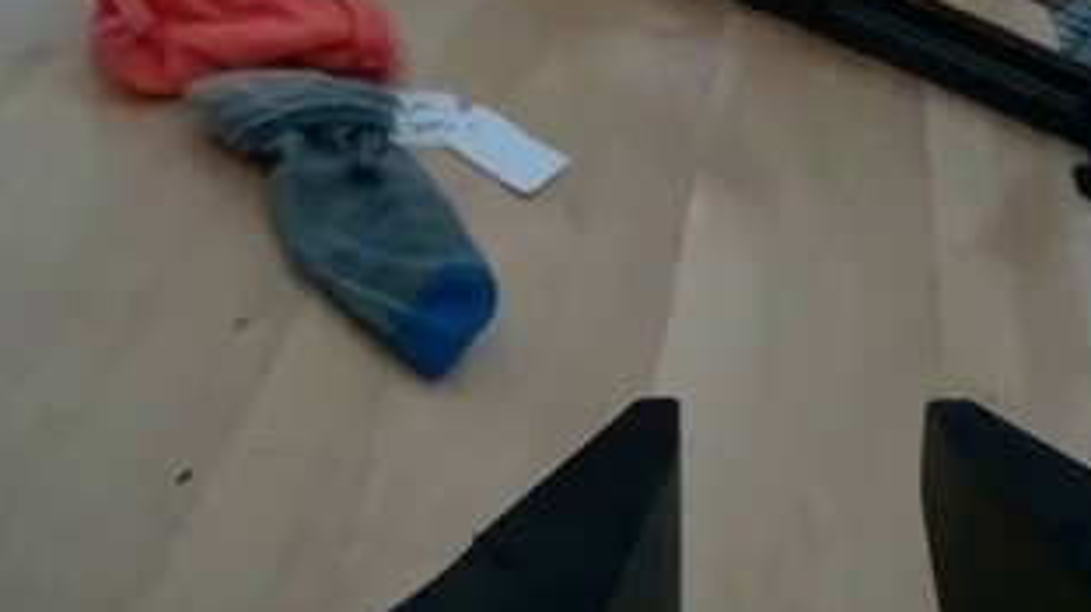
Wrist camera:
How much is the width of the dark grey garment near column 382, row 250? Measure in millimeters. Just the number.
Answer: 59
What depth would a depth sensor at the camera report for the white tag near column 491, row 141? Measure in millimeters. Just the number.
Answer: 493
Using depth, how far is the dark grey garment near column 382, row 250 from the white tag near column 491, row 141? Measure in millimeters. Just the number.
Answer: 101
